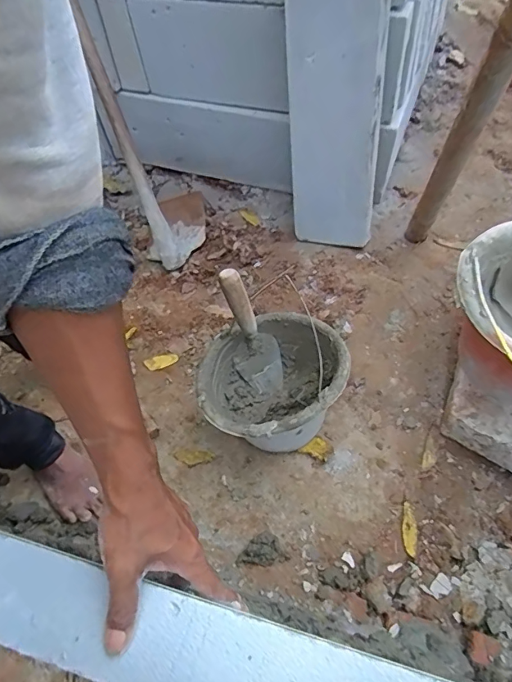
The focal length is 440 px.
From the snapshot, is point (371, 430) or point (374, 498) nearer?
point (374, 498)

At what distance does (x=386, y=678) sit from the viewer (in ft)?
0.995

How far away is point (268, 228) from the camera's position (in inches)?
47.96

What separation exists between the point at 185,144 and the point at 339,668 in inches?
51.01

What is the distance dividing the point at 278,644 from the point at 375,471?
0.509 meters

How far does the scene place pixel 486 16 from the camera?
1.929m

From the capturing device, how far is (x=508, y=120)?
1487mm

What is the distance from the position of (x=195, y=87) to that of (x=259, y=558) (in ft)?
3.608

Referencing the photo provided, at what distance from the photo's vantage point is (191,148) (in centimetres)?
131.0

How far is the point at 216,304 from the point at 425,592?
0.742m

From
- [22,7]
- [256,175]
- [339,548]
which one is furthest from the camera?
[256,175]

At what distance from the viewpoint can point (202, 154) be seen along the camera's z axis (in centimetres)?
131.3

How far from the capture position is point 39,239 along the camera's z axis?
25.2cm

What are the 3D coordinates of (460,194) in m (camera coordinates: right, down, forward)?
(0.546, -0.386, 1.204)

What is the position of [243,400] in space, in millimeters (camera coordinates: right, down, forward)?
(-22, 116, 834)

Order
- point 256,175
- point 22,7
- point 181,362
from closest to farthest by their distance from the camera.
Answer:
point 22,7
point 181,362
point 256,175

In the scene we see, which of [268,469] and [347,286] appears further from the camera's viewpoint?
[347,286]

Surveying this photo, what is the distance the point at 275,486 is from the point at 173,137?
100.5 cm

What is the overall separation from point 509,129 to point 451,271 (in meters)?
0.780

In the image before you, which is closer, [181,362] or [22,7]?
[22,7]

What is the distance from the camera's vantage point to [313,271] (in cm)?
105.3

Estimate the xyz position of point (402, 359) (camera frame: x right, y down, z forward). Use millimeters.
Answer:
(308, 42, 917)

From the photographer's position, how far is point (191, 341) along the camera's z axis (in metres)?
1.026
